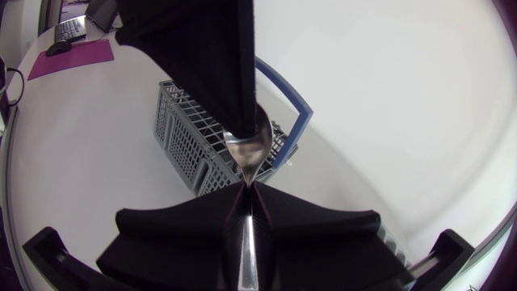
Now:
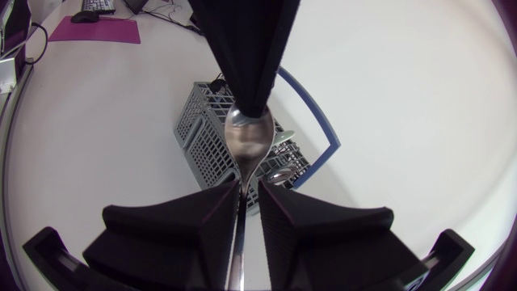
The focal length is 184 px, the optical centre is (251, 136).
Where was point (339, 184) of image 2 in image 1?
[340, 157]
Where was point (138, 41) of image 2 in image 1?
[112, 58]
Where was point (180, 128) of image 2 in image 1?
[158, 130]
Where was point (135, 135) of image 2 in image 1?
[117, 146]
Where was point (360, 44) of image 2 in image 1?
[332, 10]
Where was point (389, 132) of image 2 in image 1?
[381, 93]
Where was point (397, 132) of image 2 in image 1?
[389, 92]
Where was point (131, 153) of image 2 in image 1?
[115, 163]
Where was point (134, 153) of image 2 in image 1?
[118, 163]
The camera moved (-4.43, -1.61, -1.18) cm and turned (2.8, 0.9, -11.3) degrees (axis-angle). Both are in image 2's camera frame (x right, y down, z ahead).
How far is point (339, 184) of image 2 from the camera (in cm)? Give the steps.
In image 1: (340, 157)
Lens distortion: too large to triangulate
Depth ≈ 63.6 cm
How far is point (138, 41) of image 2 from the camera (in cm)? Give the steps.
In image 1: (112, 58)
Lens distortion: too large to triangulate
Depth ≈ 46.9 cm
